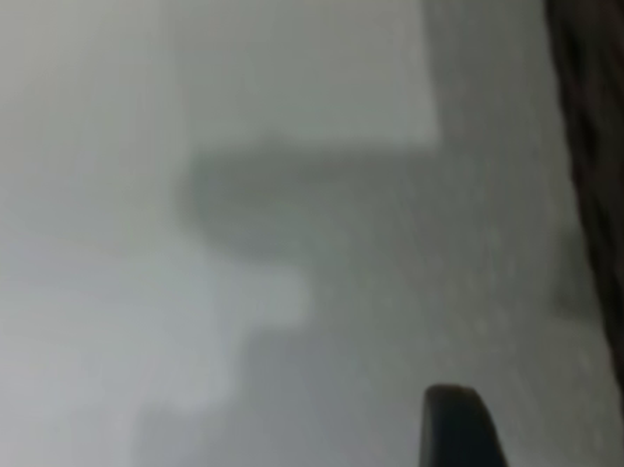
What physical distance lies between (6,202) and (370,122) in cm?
10.4

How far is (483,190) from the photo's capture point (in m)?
0.234

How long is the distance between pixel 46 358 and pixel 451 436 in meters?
0.161

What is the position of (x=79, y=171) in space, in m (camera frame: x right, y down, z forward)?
(-0.065, -0.017, 0.241)

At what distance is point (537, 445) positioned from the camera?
231 millimetres

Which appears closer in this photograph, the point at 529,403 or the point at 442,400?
the point at 442,400

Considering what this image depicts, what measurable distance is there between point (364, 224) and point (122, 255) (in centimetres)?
6.8

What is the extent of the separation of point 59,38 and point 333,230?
0.308 ft

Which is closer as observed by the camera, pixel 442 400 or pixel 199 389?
pixel 442 400

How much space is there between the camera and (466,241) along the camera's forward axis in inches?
9.21

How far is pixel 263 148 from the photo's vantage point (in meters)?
0.238

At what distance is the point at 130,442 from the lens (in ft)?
0.780

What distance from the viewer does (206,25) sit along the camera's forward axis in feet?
0.786

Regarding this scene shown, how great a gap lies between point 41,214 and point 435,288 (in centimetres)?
11.2

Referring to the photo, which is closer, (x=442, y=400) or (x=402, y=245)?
(x=442, y=400)

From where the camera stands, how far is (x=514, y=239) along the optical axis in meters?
0.233

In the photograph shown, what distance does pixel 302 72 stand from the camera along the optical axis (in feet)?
0.780

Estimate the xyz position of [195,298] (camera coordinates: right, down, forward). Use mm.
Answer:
(-33, 18, 238)

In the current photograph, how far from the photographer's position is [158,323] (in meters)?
0.238

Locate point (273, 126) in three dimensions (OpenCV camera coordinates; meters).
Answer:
(-0.011, -0.030, 0.238)
